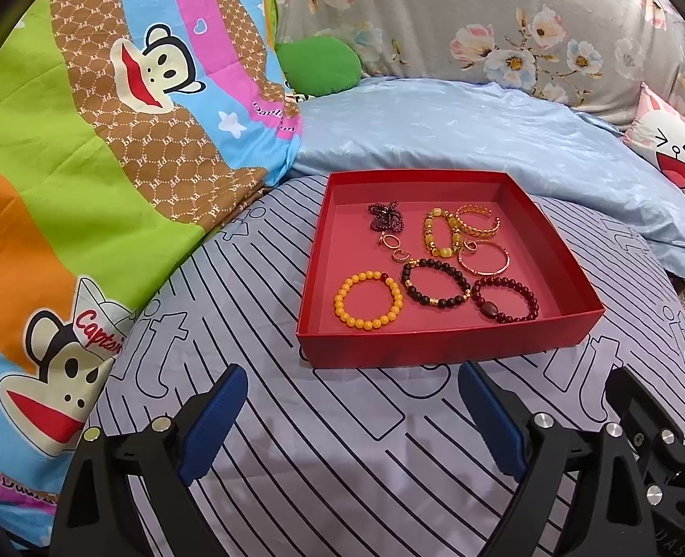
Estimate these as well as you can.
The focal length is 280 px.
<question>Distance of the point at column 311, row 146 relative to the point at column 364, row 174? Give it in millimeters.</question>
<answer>I get 177 millimeters.</answer>
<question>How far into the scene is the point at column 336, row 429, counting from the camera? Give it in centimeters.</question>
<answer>17.6 centimeters or so.</answer>
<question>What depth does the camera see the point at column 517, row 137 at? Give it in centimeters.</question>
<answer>45.5 centimeters or so.</answer>
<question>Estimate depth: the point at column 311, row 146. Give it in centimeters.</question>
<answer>About 45.7 centimeters from the camera.</answer>
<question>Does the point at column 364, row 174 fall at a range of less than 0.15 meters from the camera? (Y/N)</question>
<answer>N</answer>
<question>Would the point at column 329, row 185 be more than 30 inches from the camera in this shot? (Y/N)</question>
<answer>N</answer>
